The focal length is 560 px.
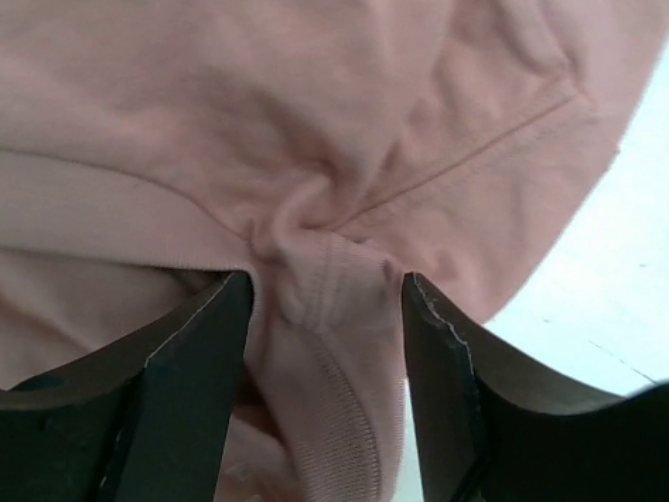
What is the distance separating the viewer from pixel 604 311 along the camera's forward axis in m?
0.18

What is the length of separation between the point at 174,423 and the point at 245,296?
58mm

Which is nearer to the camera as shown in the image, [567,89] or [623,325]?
[567,89]

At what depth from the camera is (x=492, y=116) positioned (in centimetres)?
13.9

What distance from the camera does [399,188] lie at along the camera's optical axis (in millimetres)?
146

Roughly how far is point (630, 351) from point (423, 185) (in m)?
0.10

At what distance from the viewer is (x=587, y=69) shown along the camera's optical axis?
0.442ft

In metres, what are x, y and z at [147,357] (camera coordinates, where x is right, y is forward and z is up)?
(-0.030, 0.090, -0.017)

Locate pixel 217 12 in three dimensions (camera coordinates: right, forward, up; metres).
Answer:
(-0.025, 0.116, 0.051)

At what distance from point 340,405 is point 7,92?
106mm

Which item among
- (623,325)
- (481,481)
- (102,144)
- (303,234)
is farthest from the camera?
(623,325)

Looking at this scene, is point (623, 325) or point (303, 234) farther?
point (623, 325)

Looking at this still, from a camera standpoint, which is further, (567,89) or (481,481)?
(567,89)

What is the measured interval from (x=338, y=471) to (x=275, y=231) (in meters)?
0.07

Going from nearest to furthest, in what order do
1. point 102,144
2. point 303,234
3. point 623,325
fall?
point 102,144 → point 303,234 → point 623,325

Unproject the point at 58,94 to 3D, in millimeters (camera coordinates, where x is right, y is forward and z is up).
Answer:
(-58, 115, 33)

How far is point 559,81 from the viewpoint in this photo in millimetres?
136

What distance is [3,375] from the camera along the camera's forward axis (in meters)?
0.14

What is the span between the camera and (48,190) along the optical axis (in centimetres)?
12.1

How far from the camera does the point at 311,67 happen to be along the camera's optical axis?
121 mm

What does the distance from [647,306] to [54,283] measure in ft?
0.58

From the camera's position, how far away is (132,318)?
141 mm

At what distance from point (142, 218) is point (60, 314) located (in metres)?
0.03
